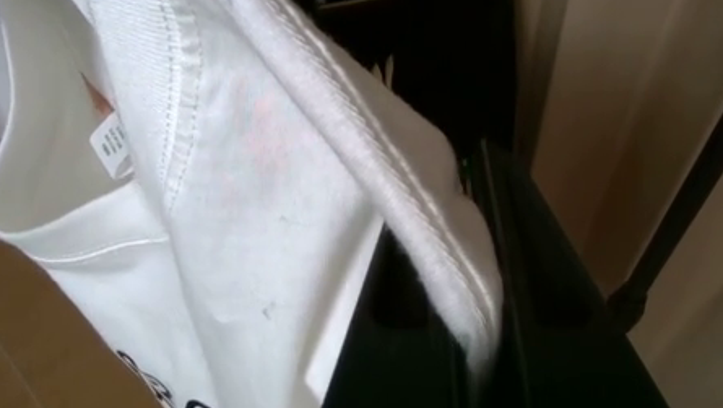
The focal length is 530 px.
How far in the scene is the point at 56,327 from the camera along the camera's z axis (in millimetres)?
1217

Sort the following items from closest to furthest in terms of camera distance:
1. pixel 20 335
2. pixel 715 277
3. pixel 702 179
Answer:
pixel 702 179 → pixel 715 277 → pixel 20 335

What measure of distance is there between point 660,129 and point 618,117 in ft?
0.191

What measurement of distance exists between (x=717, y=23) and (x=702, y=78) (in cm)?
6.7

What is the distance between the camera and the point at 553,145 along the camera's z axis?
74.2cm

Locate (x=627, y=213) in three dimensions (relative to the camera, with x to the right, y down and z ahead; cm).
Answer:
(40.0, 1.6, 74.2)

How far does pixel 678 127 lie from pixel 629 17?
0.488 feet

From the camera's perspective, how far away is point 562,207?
837mm

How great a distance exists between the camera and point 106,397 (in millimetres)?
1196

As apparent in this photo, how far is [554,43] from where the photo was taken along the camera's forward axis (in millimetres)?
633

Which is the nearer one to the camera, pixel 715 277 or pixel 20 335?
pixel 715 277

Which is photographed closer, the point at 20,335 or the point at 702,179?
the point at 702,179

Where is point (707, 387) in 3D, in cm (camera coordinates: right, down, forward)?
(58.7, 31.4, 82.6)

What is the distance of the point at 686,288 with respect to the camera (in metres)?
0.753

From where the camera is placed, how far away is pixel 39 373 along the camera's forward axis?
1168 millimetres

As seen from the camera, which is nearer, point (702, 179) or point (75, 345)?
point (702, 179)

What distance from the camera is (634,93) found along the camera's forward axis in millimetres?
608

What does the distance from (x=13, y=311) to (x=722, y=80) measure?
1.385 meters

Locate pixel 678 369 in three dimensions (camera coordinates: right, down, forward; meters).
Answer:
(0.557, 0.294, 0.863)

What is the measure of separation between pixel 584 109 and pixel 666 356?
505 mm

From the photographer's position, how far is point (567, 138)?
2.381 feet

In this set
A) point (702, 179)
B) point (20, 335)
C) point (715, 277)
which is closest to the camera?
point (702, 179)

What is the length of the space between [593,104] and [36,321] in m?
1.220
